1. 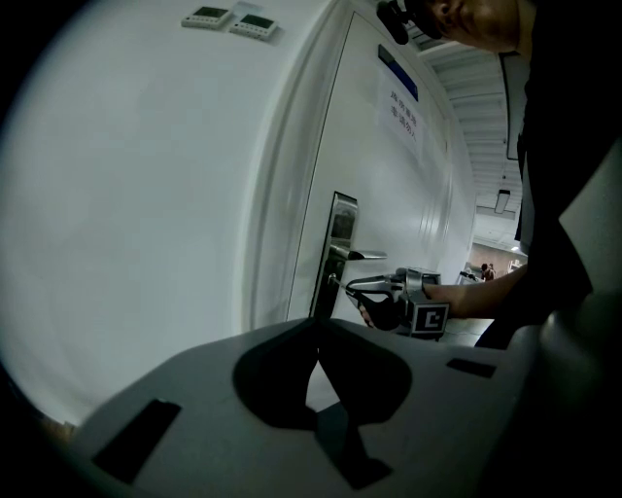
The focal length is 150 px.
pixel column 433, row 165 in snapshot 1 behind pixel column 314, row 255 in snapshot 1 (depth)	23.1 centimeters
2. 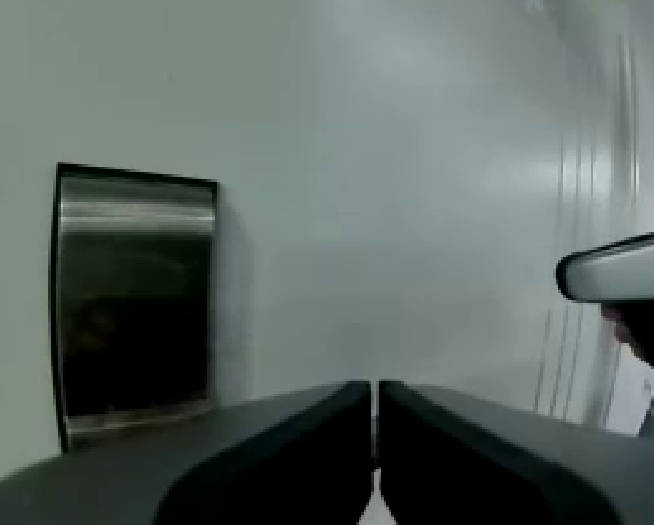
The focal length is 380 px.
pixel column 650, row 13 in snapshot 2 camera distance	101.6 centimeters
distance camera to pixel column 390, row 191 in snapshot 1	40.5 centimeters
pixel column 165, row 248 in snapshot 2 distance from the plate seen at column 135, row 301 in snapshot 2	2.6 centimeters
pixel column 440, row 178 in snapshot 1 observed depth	62.5 centimeters
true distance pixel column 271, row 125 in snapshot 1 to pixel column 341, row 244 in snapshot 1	27.1 centimeters
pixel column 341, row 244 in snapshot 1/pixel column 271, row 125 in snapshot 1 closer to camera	pixel column 271, row 125 in snapshot 1
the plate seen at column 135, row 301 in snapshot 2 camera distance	15.7 centimeters
